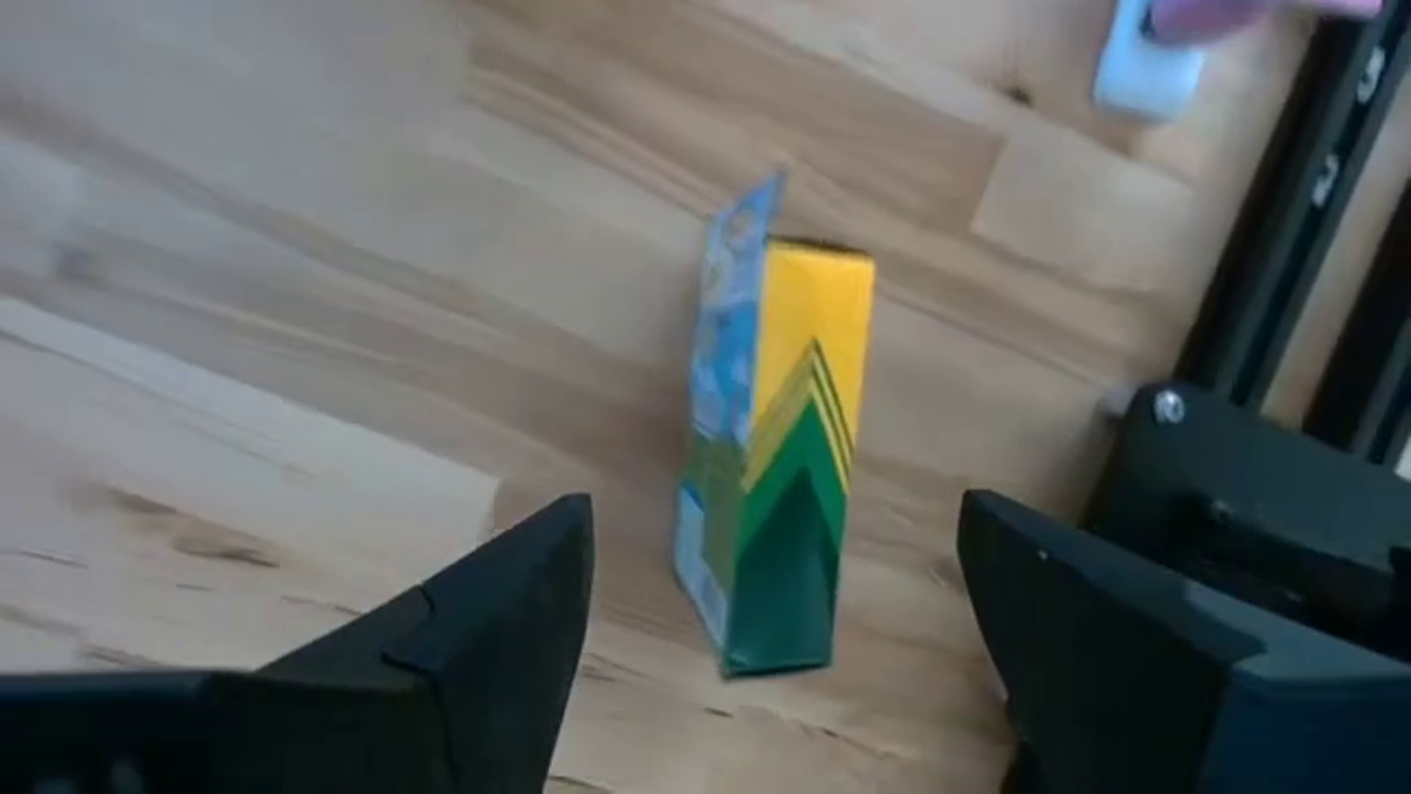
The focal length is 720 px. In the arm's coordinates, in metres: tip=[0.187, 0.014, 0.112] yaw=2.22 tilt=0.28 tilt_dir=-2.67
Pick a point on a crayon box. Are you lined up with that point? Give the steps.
Crayon box: at (772, 490)
Spot straight below the gripper: (757, 465)
Error right in the picture: about 0.004 m
Error up in the picture: about -0.005 m
Picture right, in the arm's axes = (cos(yaw), sin(yaw)) = (cos(2.22), sin(2.22)) = (-0.605, 0.797)
Picture up, in the arm's axes = (-sin(yaw), cos(yaw)) = (-0.797, -0.605)
Move = error right * picture right + error up * picture up = 0.004 * (-0.605, 0.797) + (-0.005) * (-0.797, -0.605) = (0.002, 0.006) m
New position = tip + move = (0.187, 0.014) + (0.002, 0.006) = (0.189, 0.020) m
Distance to move = sqrt(0.002^2 + 0.006^2) = 0.006 m
Lined up (within 0.02 m)? 0.006 < 0.02, so yes
